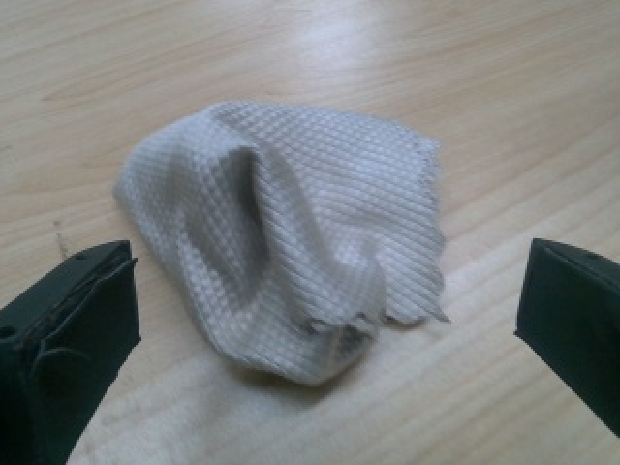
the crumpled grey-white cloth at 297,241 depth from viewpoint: 119 millimeters
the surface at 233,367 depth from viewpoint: 140 millimeters
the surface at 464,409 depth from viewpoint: 136 millimeters
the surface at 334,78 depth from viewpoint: 217 millimeters
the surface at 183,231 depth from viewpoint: 134 millimeters
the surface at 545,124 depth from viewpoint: 202 millimeters
